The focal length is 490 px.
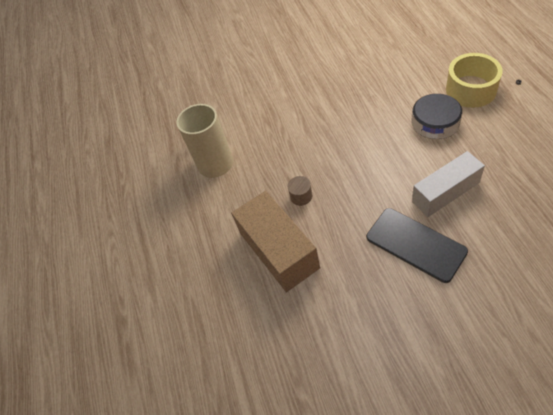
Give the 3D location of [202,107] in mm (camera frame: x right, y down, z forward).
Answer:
(-122, -165, 821)

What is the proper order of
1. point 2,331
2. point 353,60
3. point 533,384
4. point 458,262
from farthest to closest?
1. point 353,60
2. point 2,331
3. point 458,262
4. point 533,384

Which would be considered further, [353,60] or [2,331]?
[353,60]

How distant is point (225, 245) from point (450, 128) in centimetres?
42.7

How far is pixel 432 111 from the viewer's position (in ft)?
2.74

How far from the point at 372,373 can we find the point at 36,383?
1.550 ft

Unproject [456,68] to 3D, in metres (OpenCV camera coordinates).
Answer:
(0.333, -0.257, 0.889)

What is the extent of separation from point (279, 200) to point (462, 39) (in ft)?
1.71

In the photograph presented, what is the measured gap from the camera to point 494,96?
870 mm

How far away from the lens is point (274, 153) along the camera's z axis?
885 mm

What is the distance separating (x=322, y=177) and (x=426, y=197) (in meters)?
0.19

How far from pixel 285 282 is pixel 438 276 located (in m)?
0.22

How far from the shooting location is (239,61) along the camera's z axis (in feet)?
3.42

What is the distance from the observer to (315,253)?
698 mm

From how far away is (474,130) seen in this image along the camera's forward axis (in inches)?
33.10

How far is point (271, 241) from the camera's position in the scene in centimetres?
70.7

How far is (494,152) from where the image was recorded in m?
0.81

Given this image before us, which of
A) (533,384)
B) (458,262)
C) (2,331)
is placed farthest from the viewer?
(2,331)

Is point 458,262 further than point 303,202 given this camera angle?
No

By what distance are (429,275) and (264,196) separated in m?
0.27

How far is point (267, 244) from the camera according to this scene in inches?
27.80

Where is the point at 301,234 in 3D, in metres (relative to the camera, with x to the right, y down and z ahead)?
(0.036, 0.039, 0.706)
